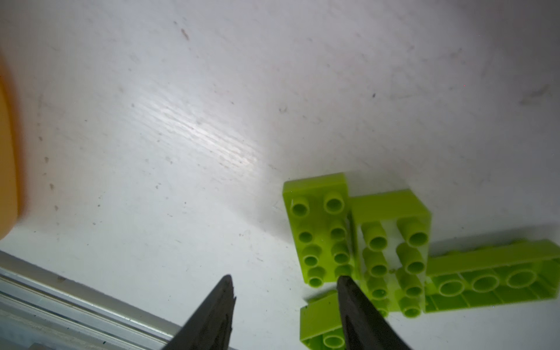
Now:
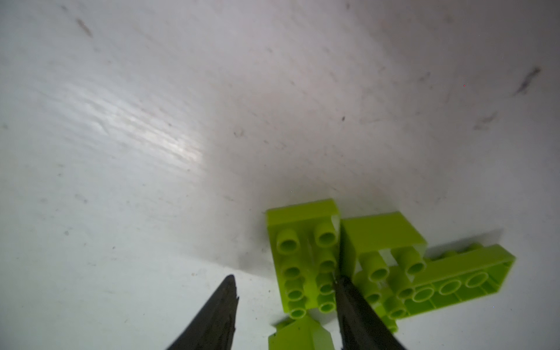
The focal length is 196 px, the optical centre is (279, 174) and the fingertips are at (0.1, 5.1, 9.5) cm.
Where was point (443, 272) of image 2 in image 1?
[473, 263]
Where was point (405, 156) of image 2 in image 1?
[437, 133]
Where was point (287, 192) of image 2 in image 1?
[321, 164]
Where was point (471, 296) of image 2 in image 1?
[517, 298]
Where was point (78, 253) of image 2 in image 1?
[162, 205]
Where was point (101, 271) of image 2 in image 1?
[175, 222]
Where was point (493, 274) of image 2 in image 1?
[544, 273]
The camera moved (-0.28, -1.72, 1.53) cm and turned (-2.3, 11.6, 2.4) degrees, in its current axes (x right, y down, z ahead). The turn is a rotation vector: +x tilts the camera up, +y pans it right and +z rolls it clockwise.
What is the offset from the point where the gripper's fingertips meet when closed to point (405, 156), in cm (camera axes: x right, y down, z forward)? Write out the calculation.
In image 1: (437, 133)
Lens distortion: small
With the camera's turn undone = (437, 133) rotated by (2.3, -11.6, -2.4) degrees = (379, 125)
Shift in y = 125 - 156 = -31 px
Pixels from centre = 125 - 174 = -49 px
Depth = (focal length × move down - pixels from centre × move ahead) / shift = (196 × (-1.72) - (-49) × 1.53) / (-31) = (-337.12 - (-74.97)) / (-31) = -262.15 / (-31) = 8.5 cm
Right of the camera = (x - centre x) × depth / focal length = (405 - 279) × 8.5 / 196 = 5.5 cm
Down from the camera = (y - centre y) × depth / focal length = (156 - 174) × 8.5 / 196 = -0.8 cm
From the fingertips = (right, down, depth) - fingertips = (5.5, -0.8, 8.5) - (0.1, 5.1, 9.5) = (5.4, -5.9, -1.0) cm
Between the fingers? no
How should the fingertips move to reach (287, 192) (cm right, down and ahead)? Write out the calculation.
In image 1: (321, 164)
Lens distortion: small
With the camera's turn undone = (321, 164) rotated by (2.3, -11.6, -2.4) degrees = (280, 155)
Shift in y = 155 - 192 = -37 px
Pixels from centre = 155 - 174 = -19 px
Depth = (focal length × move down - pixels from centre × move ahead) / shift = (196 × (-1.72) - (-19) × 1.53) / (-37) = (-337.12 - (-29.07)) / (-37) = -308.05 / (-37) = 8.3 cm
Right of the camera = (x - centre x) × depth / focal length = (287 - 279) × 8.3 / 196 = 0.3 cm
Down from the camera = (y - centre y) × depth / focal length = (192 - 174) × 8.3 / 196 = 0.8 cm
From the fingertips = (right, down, depth) - fingertips = (0.3, 0.8, 8.3) - (0.1, 5.1, 9.5) = (0.2, -4.3, -1.2) cm
Between the fingers? no
